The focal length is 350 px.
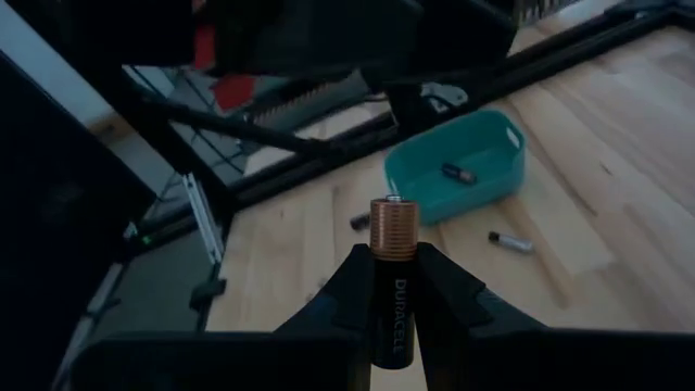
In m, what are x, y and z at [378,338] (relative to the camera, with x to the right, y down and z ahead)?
(0.008, 0.039, 0.099)

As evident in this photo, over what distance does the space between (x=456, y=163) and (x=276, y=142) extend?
0.905ft

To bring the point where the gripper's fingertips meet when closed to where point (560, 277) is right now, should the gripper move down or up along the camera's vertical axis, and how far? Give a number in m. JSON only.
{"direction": "down", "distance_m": 0.053}

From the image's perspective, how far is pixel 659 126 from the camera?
1.235ft

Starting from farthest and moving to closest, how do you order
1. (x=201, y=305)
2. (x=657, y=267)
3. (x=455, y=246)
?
1. (x=201, y=305)
2. (x=455, y=246)
3. (x=657, y=267)

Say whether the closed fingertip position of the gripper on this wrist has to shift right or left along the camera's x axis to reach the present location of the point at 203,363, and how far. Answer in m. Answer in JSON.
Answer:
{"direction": "left", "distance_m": 0.026}

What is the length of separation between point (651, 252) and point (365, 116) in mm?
468

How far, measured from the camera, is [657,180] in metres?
0.337

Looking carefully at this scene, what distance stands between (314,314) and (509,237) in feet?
1.103

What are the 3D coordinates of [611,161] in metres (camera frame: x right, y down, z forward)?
(0.279, -0.039, 0.373)

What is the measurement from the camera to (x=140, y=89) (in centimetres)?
49.1

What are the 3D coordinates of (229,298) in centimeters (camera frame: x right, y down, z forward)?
(-16.8, 13.9, 48.9)

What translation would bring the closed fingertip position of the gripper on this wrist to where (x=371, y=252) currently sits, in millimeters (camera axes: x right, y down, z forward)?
(-5, -4, -11)

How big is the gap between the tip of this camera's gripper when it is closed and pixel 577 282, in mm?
277

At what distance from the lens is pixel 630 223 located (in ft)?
1.049

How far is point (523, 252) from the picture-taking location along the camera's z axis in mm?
346

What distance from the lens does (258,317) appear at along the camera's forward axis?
44.0 centimetres

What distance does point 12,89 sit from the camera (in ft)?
7.293

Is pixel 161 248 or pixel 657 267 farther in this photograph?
pixel 161 248

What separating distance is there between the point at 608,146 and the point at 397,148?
0.235m

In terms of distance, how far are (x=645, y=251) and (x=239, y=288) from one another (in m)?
0.460

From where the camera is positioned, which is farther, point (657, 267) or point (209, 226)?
point (209, 226)

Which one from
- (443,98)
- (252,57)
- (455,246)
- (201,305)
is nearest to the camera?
(252,57)

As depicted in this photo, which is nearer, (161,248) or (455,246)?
(455,246)

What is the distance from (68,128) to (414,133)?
113.24 inches

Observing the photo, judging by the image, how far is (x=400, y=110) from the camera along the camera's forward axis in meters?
0.538

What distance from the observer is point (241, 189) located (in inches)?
25.61
